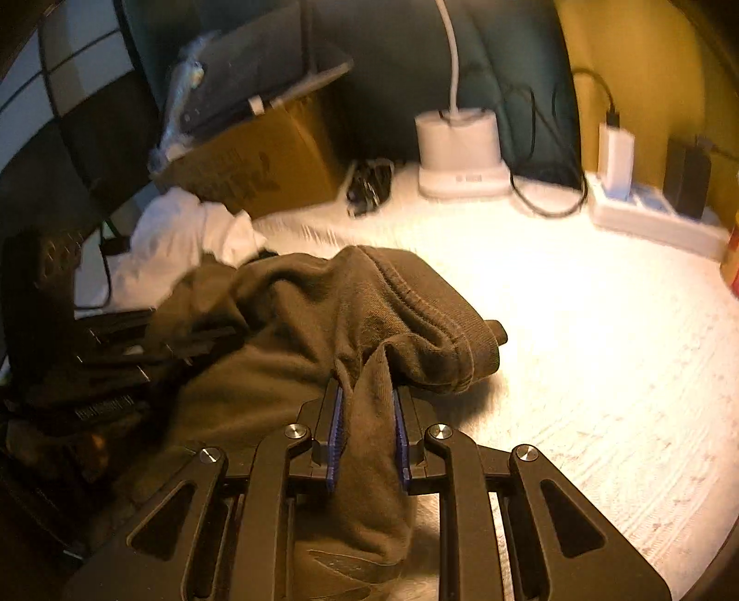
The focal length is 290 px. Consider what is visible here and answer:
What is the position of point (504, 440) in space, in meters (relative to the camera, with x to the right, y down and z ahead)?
(0.064, 0.064, 0.110)

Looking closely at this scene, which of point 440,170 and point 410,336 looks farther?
point 440,170

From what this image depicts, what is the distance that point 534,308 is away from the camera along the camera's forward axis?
0.154 m

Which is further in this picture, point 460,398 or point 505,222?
point 505,222

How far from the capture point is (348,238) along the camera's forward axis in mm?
251

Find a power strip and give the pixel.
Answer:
[656,218]

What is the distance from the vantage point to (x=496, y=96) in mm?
217

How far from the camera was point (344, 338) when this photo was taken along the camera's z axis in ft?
0.390

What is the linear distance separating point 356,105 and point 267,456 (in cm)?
38.0

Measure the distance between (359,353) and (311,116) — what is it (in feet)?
0.906

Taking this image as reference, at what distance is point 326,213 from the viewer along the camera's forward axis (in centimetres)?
30.6

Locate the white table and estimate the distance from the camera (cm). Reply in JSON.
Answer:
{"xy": [601, 352], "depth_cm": 11.9}

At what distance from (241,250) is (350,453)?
21.7cm

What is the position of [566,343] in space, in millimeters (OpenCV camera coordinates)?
(112, 23, 131)

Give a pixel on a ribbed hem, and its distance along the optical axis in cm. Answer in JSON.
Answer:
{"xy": [450, 303], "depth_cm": 11.2}

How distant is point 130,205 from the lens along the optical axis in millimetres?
360

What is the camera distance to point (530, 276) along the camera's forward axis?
17.2 cm

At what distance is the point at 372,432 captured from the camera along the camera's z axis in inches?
3.46

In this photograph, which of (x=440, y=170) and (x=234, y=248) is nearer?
(x=234, y=248)

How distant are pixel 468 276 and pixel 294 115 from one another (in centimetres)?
22.9
